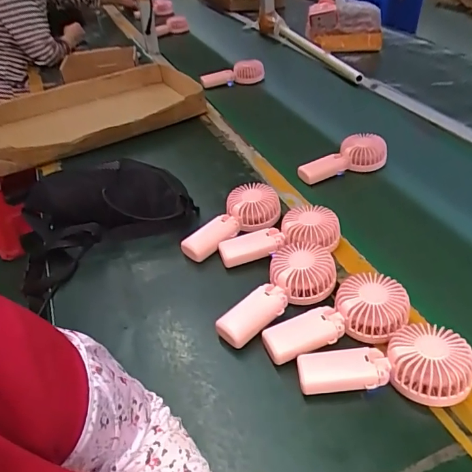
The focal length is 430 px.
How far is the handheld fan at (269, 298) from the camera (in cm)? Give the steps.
Opposite edges: (215, 327), (333, 258)
Real size ≈ 18.0 cm
Size in the image = √((333 − 215)² + (327 − 258)²) = 137 px
Depth = focal length × real size ÷ size in the image = 430 × 18.0 ÷ 137 = 56.5 cm
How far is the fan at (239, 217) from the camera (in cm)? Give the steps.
Opposite edges: (181, 245), (278, 196)
Real size ≈ 17.2 cm
Size in the image = √((278 − 181)² + (245 − 196)²) = 109 px
Depth = focal length × real size ÷ size in the image = 430 × 17.2 ÷ 109 = 67.9 cm
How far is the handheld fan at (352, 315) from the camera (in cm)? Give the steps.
Opposite edges: (262, 332), (409, 301)
Real size ≈ 18.5 cm
Size in the image = √((409 − 262)² + (332 − 301)²) = 150 px
Depth = focal length × real size ÷ size in the image = 430 × 18.5 ÷ 150 = 53.0 cm
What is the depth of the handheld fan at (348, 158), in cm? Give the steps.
Opposite edges: (298, 167), (387, 147)
Real size ≈ 17.8 cm
Size in the image = √((387 − 298)² + (167 − 147)²) = 91 px
Depth = focal length × real size ÷ size in the image = 430 × 17.8 ÷ 91 = 84.1 cm
